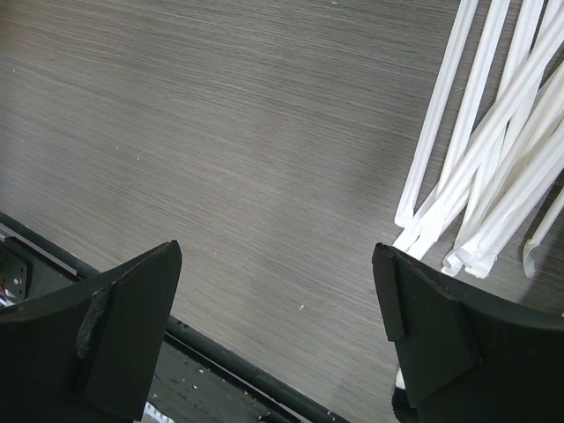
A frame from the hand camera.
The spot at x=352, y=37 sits 29 centimetres from the camera.
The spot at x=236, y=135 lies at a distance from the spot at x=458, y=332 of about 30 centimetres.
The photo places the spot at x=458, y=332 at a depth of 8 centimetres.
